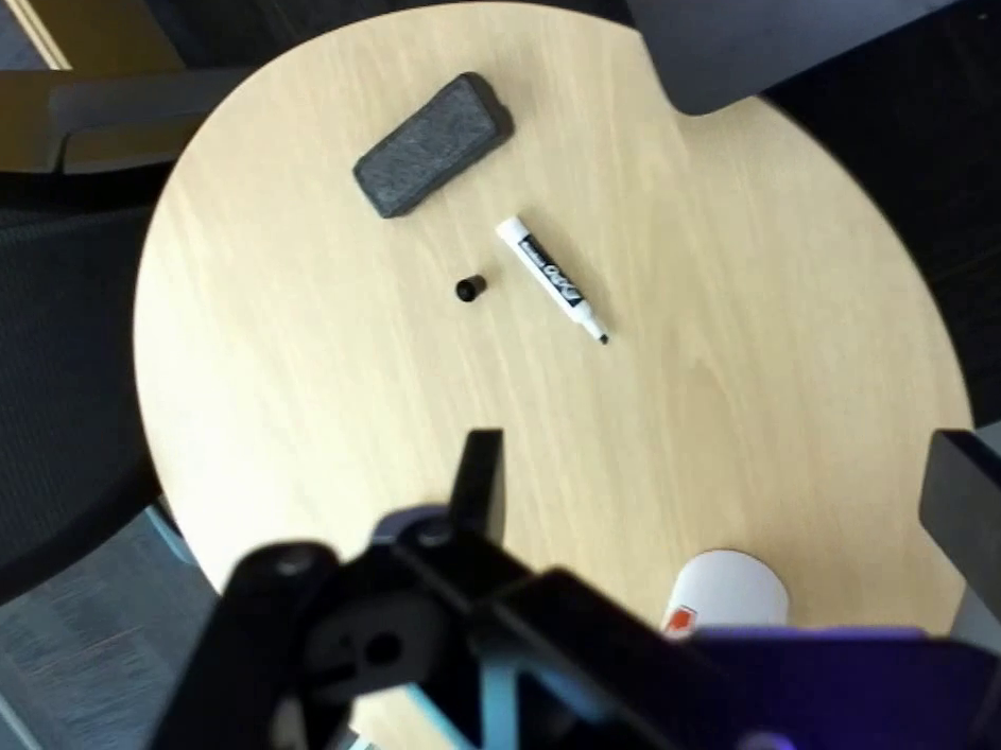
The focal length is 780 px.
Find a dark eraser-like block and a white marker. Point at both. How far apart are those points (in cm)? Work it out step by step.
Dark eraser-like block: at (458, 127), depth: about 55.6 cm
White marker: at (514, 233), depth: about 59.0 cm
Offset in the image plane: about 8.0 cm
Depth offset = 59.0 - 55.6 = 3.4 cm
Straight-line distance = sqrt(offset in the image plane^2 + depth offset^2) = sqrt(8.0^2 + 3.4^2) = 8.7 cm
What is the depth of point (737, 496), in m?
0.614
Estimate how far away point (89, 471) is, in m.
0.920
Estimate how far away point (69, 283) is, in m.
0.842
